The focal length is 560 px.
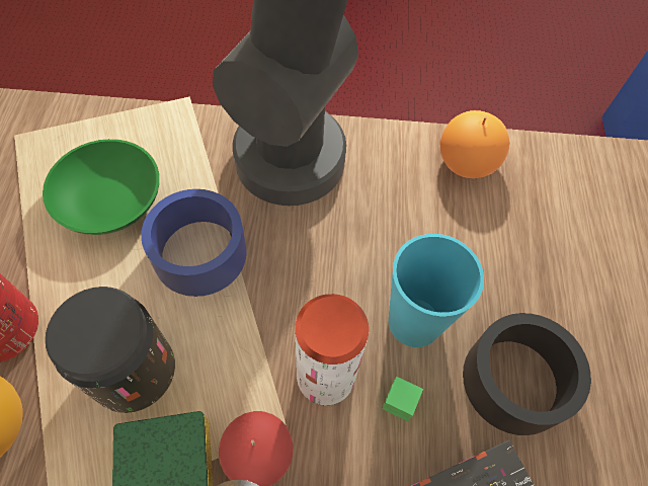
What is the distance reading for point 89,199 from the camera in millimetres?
589

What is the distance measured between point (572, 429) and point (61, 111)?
25.11 inches

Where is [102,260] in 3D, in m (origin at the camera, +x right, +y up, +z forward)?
(-0.222, -0.018, 0.560)

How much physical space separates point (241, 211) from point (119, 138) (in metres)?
0.172

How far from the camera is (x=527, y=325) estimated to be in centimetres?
49.6

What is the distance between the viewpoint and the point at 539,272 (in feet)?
1.877

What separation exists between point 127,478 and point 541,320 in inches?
14.50

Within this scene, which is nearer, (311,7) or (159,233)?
(311,7)

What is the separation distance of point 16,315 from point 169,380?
142 millimetres

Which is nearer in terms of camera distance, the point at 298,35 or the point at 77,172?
the point at 298,35

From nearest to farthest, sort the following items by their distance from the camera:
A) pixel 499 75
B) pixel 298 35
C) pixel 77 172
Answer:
pixel 298 35 < pixel 77 172 < pixel 499 75

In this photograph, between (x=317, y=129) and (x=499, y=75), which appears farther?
(x=499, y=75)

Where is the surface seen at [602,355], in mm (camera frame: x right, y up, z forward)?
(265, -107, 532)

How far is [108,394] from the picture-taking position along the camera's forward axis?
42.8 cm

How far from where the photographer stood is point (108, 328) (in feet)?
1.349

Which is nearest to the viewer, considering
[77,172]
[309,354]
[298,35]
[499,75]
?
[309,354]

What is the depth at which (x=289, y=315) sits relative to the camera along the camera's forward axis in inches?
21.30

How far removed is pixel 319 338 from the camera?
1.283 feet

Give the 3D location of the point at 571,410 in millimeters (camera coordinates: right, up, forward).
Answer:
(203, -137, 458)

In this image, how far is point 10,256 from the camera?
0.562 m

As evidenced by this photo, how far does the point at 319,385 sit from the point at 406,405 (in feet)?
0.288

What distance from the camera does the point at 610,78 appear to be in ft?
6.334

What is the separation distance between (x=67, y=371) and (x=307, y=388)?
0.185 m
